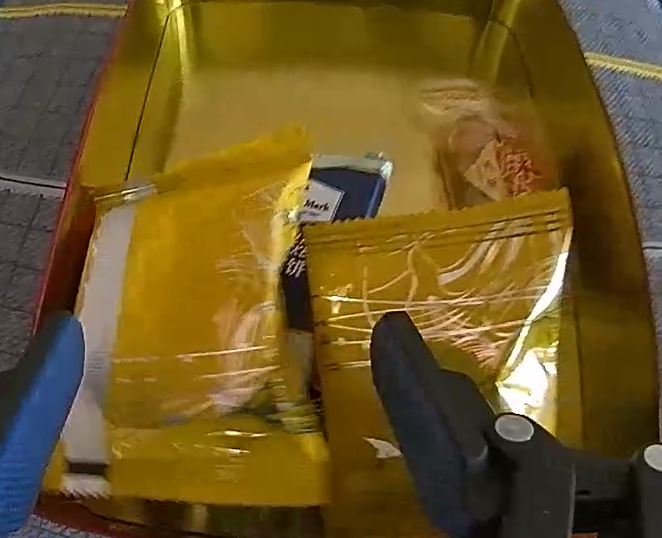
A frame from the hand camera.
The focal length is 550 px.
What distance is pixel (639, 299) from the camera at?
about 14.8 centimeters

how far away is the gold tin seen at (604, 147) from the camera in this shot
about 16.9 centimeters

Of pixel (112, 470) and pixel (510, 0), which lies nearer to the camera?
pixel (112, 470)

Can you estimate how far pixel (510, 0) is from the gold tin seen at (604, 147)?
about 10.4 centimeters

Between pixel (254, 7) and pixel (657, 258), what's closest to the camera?
pixel (657, 258)

Identify whichever of pixel (41, 269) and pixel (377, 53) lies farther from the camera.
pixel (377, 53)

how far is pixel (377, 53) from pixel (112, 470) in real life
about 20.1 centimeters

Work out how far pixel (639, 299) is from pixel (41, 269).
about 20.3 centimeters

